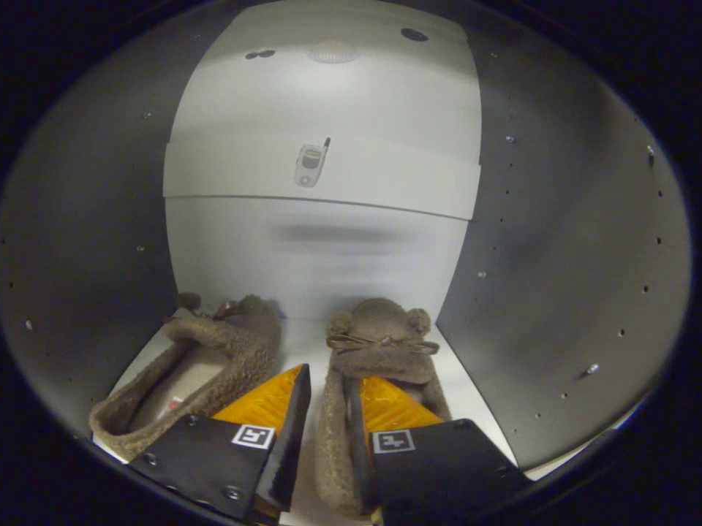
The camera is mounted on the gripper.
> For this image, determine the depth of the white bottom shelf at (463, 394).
approx. 17.1 cm
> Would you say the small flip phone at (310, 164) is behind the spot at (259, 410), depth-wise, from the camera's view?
yep
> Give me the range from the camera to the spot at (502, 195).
approx. 18.2 cm
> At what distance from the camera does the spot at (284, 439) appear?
approx. 6.1 cm
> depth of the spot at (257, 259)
approx. 24.1 cm
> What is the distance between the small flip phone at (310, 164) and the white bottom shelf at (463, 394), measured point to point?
approx. 28.5 cm
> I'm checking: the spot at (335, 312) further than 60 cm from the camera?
nope
